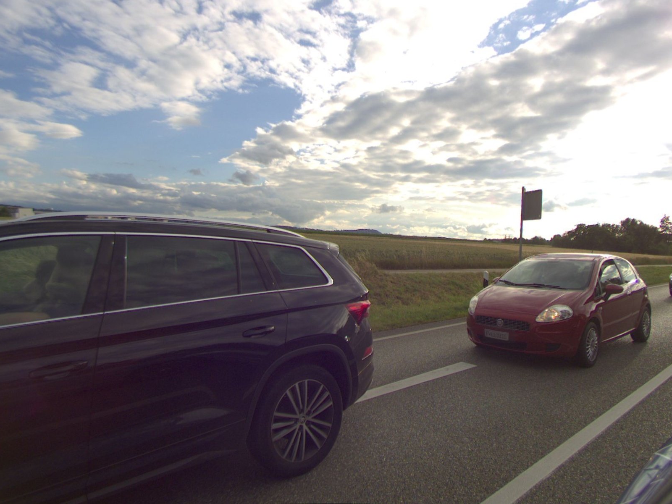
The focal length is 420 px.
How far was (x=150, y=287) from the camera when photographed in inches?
92.3

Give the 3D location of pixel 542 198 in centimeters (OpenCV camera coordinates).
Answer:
(712, -180, 1443)

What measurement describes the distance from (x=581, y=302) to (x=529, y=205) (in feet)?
34.6

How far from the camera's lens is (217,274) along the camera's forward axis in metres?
2.85

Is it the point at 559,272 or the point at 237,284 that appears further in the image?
the point at 559,272

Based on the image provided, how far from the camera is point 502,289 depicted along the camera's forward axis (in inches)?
243

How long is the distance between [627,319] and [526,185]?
31.1 feet

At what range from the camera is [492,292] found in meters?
6.14

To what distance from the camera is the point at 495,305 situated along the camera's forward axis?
19.0 ft

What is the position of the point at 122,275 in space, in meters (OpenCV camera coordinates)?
(-1.13, 0.12, 2.20)

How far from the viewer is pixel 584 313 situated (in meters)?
5.31

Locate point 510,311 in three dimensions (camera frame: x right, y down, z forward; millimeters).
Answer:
(2306, 750, 5535)

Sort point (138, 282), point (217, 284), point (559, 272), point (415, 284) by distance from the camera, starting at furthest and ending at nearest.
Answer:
point (415, 284) > point (559, 272) > point (217, 284) > point (138, 282)

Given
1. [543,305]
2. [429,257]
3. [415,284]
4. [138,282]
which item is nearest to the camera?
[138,282]

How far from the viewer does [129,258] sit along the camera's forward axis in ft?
7.28

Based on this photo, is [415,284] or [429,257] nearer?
[415,284]

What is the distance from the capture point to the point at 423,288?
47.8 feet

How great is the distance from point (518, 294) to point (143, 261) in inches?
200

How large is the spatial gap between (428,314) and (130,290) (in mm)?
7843

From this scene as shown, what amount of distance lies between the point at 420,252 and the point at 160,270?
22636 millimetres

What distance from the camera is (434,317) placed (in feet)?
30.4

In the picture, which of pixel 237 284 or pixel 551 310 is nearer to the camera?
pixel 237 284

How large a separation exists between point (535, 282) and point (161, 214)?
5443 mm
